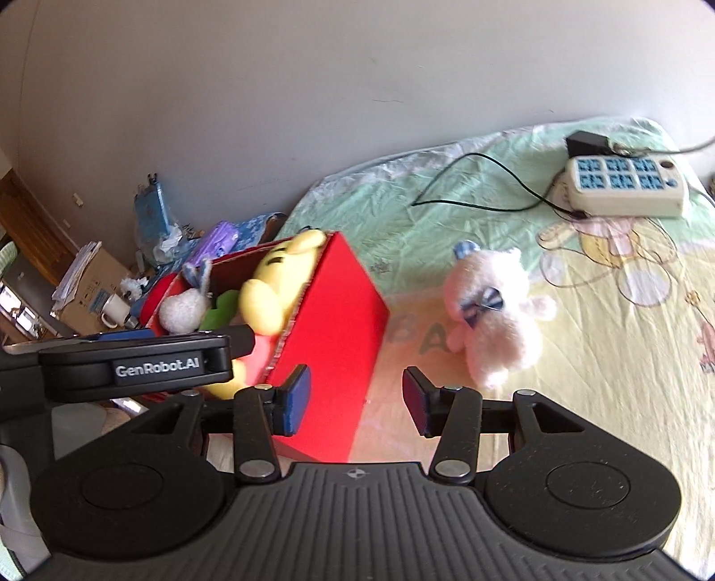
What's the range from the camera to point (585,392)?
0.222 m
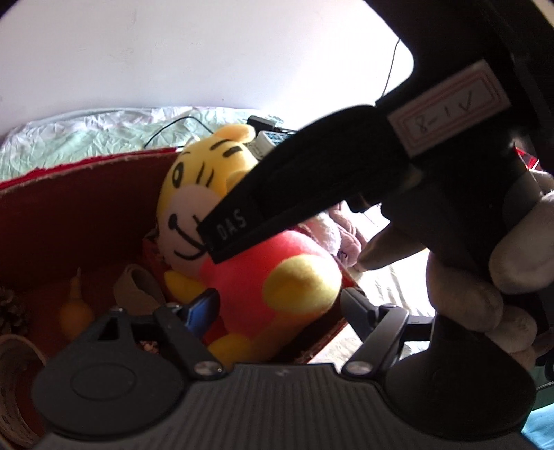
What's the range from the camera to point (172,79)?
0.444 m
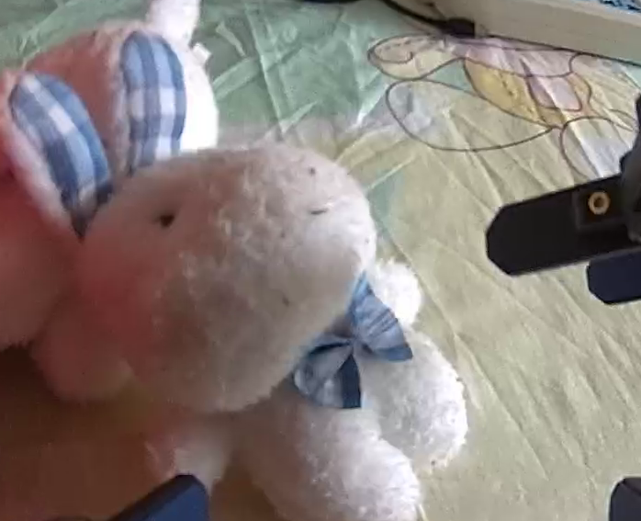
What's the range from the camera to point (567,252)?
0.155 m
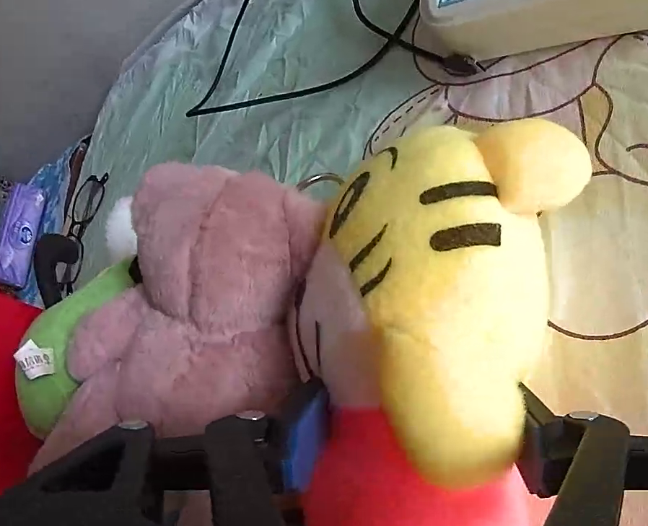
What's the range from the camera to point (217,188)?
0.176 m
